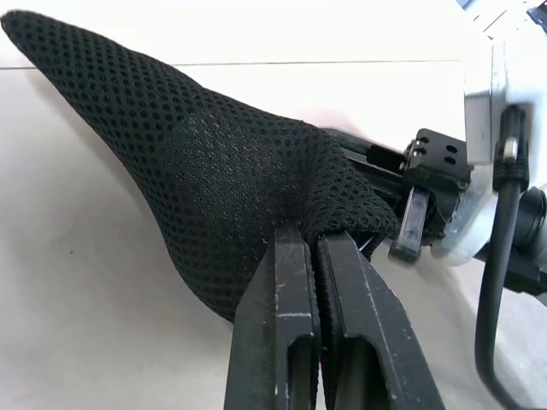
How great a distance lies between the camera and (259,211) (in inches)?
4.54

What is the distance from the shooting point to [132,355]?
13.5cm

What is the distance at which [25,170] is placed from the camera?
158 mm

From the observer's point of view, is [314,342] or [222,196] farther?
[222,196]

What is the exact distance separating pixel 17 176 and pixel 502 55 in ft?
0.670

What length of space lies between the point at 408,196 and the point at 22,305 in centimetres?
16.6

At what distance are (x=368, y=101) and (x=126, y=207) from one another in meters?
0.218

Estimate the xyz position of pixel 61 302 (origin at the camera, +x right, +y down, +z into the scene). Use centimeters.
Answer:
(-8.7, 4.0, 13.6)

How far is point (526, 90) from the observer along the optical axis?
106 mm

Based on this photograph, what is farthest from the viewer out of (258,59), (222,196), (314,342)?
(258,59)

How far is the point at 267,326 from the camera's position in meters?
0.059

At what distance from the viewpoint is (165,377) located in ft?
0.443

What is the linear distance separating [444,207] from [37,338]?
0.575 feet

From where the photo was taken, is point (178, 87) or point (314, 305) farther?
point (178, 87)

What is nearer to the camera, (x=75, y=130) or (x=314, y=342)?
(x=314, y=342)

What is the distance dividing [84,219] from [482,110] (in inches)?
6.77

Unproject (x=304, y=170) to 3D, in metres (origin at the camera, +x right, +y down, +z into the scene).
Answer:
(0.011, -0.013, 0.121)

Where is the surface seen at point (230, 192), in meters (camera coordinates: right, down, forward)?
(-0.015, -0.005, 0.120)

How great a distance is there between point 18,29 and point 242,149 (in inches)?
4.52

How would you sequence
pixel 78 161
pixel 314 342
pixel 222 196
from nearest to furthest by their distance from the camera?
pixel 314 342 < pixel 222 196 < pixel 78 161

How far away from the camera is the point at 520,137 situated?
0.110 meters

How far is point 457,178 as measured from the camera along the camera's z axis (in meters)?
0.145

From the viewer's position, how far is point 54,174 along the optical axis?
6.38 inches
